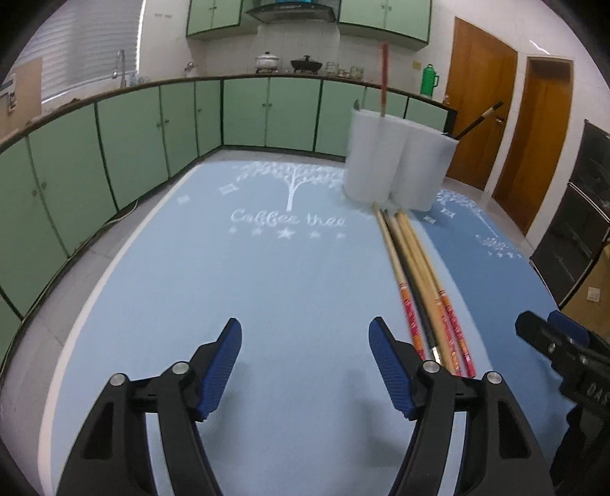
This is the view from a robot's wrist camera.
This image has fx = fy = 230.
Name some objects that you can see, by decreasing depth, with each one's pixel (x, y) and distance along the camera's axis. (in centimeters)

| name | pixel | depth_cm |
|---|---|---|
| green cabinet | [245, 100] | 175.4 |
| green cabinet | [292, 103] | 172.6 |
| green cabinet | [338, 99] | 163.1 |
| white cooking pot | [267, 61] | 161.9 |
| green cabinet | [207, 93] | 153.5 |
| green cabinet | [396, 103] | 153.4 |
| green cabinet | [419, 111] | 152.5 |
| green thermos | [430, 79] | 133.8 |
| green cabinet | [178, 112] | 127.2 |
| green cabinet | [131, 132] | 94.6 |

